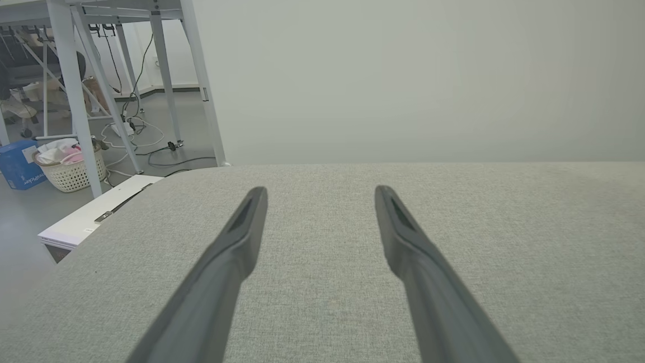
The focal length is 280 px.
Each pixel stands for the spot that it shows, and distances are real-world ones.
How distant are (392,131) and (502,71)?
263mm

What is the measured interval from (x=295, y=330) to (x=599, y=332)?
0.243 metres

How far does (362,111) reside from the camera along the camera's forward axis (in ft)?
2.216

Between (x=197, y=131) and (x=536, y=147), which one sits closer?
(x=536, y=147)

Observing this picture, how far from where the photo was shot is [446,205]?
0.361 metres

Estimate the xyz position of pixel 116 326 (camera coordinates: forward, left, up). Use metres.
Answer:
(0.231, 0.184, -0.130)

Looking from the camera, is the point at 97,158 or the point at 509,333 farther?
the point at 97,158

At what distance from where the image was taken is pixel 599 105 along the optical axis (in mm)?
621

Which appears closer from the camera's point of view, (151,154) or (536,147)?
(536,147)

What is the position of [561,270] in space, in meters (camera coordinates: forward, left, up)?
(0.265, -0.229, -0.086)

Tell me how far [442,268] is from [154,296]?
0.929ft

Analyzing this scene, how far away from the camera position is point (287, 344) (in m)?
0.218

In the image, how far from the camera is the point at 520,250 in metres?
0.288

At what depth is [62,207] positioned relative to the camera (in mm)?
1096

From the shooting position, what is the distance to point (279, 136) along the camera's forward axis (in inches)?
28.83

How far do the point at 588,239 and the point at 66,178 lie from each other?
165.7cm

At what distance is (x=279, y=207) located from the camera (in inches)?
14.55

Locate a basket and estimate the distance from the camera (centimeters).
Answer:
(72,166), 111.2 centimeters
